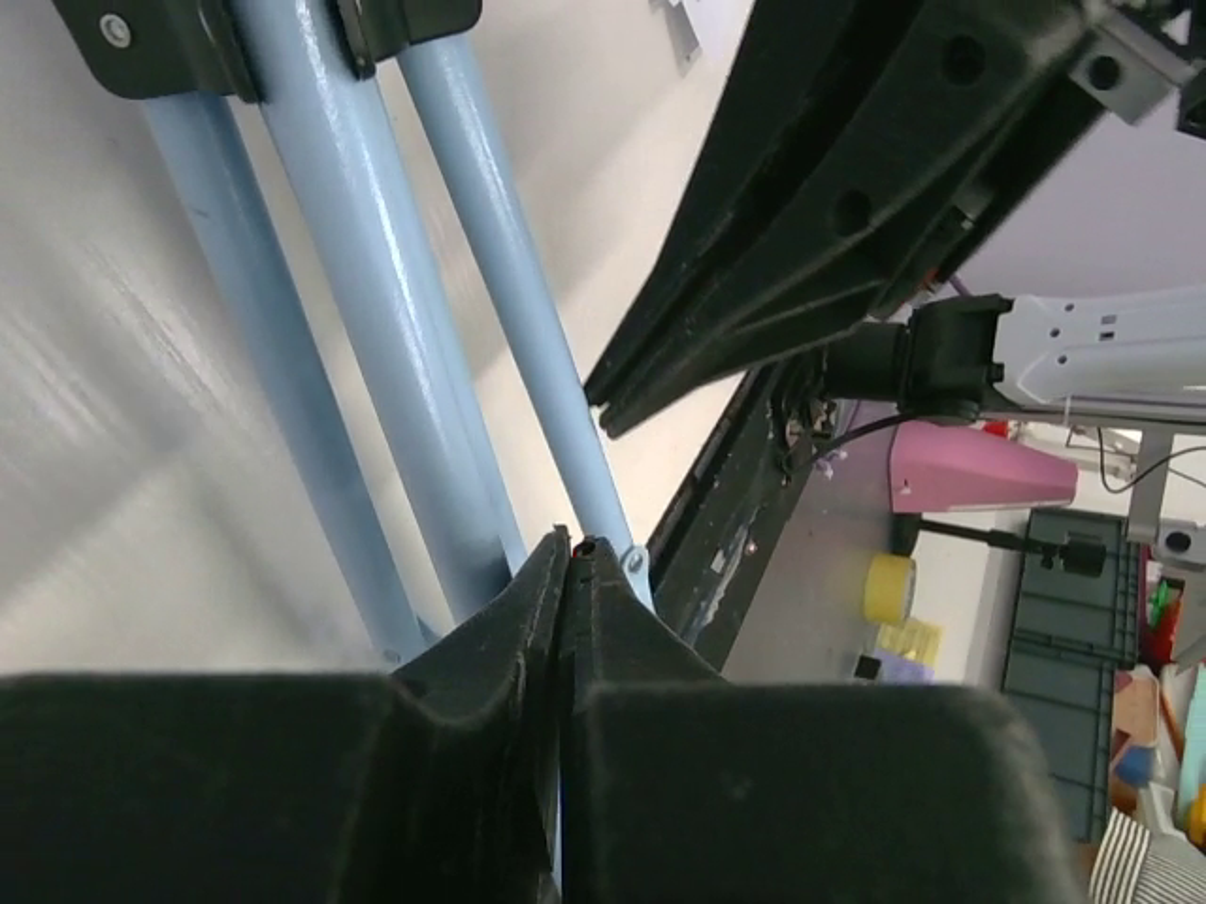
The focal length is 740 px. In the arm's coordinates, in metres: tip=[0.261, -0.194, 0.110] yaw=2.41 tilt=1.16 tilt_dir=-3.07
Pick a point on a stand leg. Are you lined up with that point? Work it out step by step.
Stand leg: at (195, 130)
Spot straight below the gripper: (282, 502)
Offset right in the image ≈ -0.049 m
Offset up in the image ≈ 0.076 m
Image right, in the arm's axes = (cos(yaw), sin(yaw)) = (cos(2.41), sin(2.41)) = (-0.744, 0.668)
Image up, in the arm's axes = (-sin(yaw), cos(yaw)) = (-0.668, -0.744)
Move = offset right × image right + offset up × image up = -0.049 × (-0.744, 0.668) + 0.076 × (-0.668, -0.744) = (-0.014, -0.089) m
New position = tip + move = (0.261, -0.194) + (-0.014, -0.089) = (0.247, -0.283) m
Distance to move = √((-0.014)² + (-0.089)²) = 0.090 m
Lined up (within 0.02 m)? 0.090 ≥ 0.02, so no
